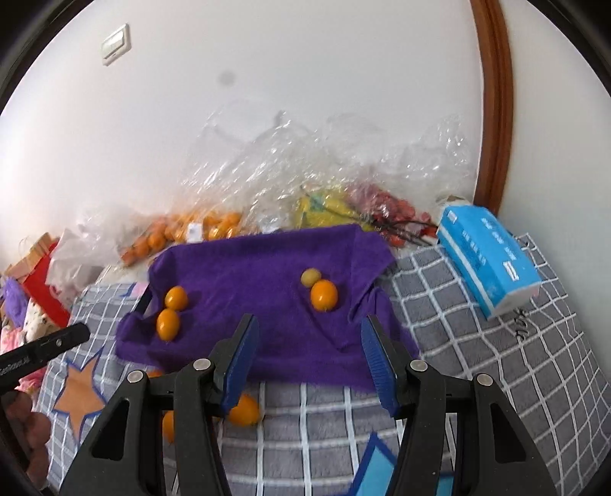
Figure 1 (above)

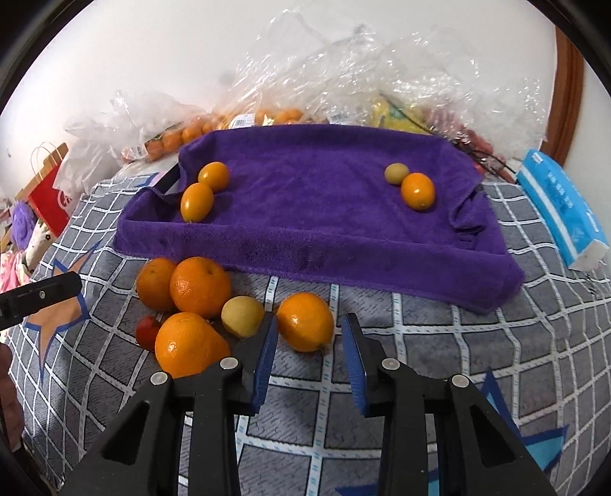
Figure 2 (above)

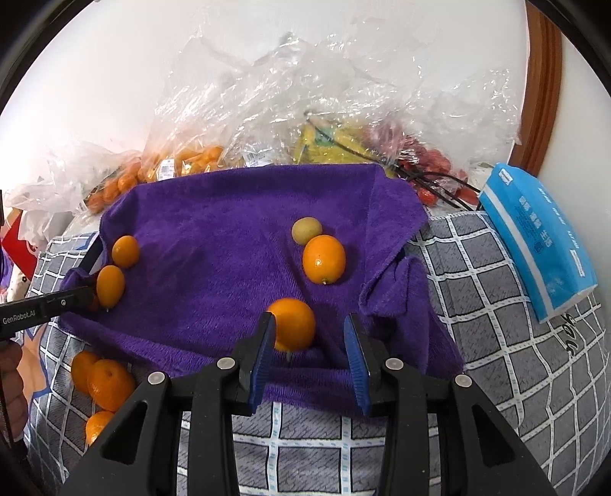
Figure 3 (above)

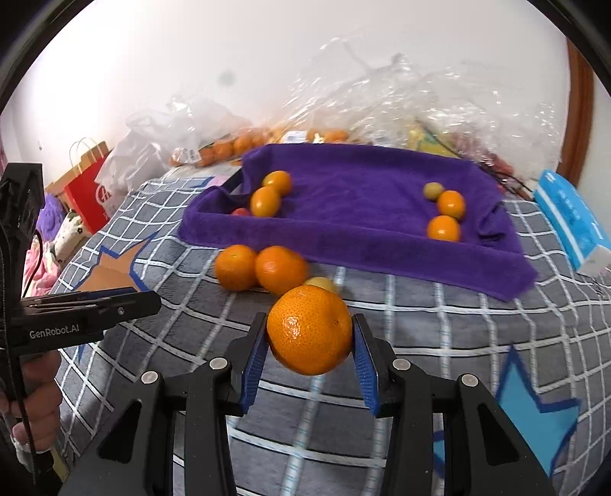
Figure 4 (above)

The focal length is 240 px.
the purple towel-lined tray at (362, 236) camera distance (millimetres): 178
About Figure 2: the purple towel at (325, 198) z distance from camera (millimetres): 215
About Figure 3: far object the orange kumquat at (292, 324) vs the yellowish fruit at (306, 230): yellowish fruit
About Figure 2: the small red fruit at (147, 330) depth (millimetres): 122
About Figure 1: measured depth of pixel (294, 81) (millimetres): 333
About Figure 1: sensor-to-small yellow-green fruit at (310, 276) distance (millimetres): 293
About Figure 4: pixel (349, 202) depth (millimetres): 263
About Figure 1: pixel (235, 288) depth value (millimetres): 320
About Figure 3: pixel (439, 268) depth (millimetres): 180
